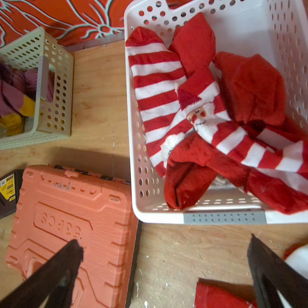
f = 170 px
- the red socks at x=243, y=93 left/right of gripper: Right.
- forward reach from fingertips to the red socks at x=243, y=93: 12.4 centimetres.
